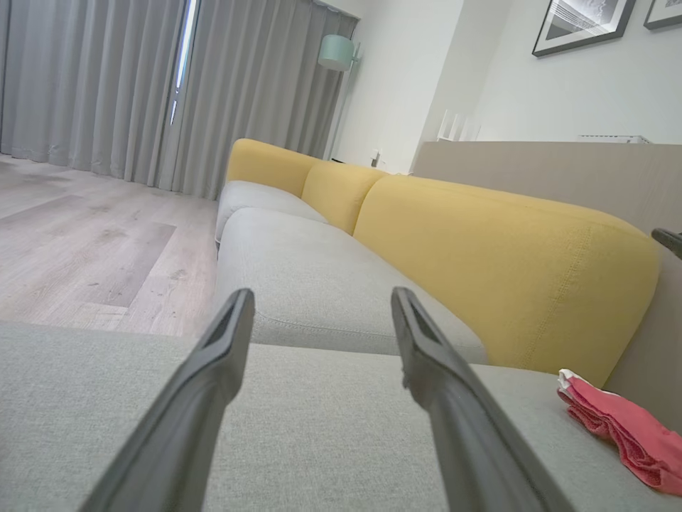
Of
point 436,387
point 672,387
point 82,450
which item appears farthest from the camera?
point 672,387

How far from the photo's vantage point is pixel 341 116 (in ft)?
10.838

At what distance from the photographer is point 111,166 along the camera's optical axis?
119.34 inches

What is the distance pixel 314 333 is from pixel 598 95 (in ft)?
4.711

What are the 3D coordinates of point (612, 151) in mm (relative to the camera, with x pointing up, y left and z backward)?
(289, -748, -991)

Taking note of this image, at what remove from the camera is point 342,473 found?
0.251m

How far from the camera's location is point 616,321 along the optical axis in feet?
2.539

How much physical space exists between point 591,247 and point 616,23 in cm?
110.8

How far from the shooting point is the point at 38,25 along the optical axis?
2583 mm

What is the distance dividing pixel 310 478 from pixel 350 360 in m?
0.212

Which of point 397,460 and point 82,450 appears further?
point 397,460

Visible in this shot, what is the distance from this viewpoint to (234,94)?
3217 mm

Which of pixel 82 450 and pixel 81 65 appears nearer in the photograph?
pixel 82 450

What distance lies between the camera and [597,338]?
0.770 metres

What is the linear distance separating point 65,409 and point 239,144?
2.670 m

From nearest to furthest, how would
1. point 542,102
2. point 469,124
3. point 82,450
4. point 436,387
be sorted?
1. point 436,387
2. point 82,450
3. point 542,102
4. point 469,124

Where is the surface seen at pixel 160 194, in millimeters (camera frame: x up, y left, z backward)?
(528, 1551, -2908)

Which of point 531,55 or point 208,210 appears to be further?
point 208,210

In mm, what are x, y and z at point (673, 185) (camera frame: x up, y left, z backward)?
(167, -783, -839)

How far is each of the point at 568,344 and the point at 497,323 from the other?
0.471 ft

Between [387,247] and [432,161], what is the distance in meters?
0.673

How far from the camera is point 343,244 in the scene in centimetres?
122.8

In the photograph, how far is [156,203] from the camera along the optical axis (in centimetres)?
256.7
